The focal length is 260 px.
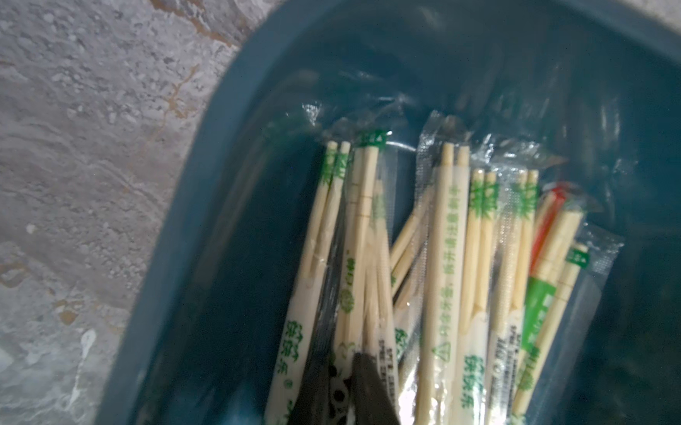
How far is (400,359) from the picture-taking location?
9.4cm

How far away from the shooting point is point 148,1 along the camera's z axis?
9.8cm

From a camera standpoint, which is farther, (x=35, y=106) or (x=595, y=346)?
(x=595, y=346)

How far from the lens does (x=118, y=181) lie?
9.8 centimetres

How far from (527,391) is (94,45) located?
0.691 ft

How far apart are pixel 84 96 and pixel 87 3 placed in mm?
31

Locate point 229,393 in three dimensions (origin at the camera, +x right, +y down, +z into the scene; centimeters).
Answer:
(-4.3, 6.6, 10.0)

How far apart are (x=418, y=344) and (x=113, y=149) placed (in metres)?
0.132

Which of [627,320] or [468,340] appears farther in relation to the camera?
[627,320]

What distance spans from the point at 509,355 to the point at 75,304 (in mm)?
162

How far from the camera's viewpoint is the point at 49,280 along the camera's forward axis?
9.5cm

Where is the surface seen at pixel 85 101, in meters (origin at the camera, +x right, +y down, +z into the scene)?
(-0.093, -0.038, 0.096)

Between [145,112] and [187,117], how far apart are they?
0.048 feet

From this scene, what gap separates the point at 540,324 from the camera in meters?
0.104

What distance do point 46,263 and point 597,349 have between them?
0.228 m

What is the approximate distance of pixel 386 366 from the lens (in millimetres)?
86

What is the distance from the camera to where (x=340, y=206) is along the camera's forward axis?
9.4cm

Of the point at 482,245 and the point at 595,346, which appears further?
the point at 595,346

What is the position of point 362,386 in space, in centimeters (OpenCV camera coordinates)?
(0.6, 4.6, 7.3)

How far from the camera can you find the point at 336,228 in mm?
93

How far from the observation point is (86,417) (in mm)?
96
